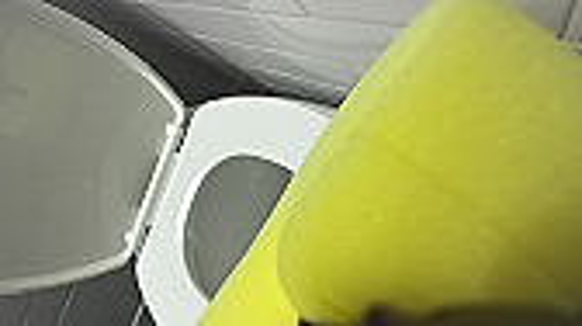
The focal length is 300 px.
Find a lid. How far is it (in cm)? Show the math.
Location: (88, 109)
Edges: (90, 29), (90, 275)
Span in pixels = 275 − 29 = 246 px
Real span ≈ 35.8 cm
Depth = focal length × real span / span in pixels = 300 × 35.8 / 246 = 43.7 cm
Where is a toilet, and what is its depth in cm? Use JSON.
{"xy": [133, 182], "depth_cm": 49.0}
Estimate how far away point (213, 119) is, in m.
0.476
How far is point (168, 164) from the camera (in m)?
0.496
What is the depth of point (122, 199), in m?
0.485
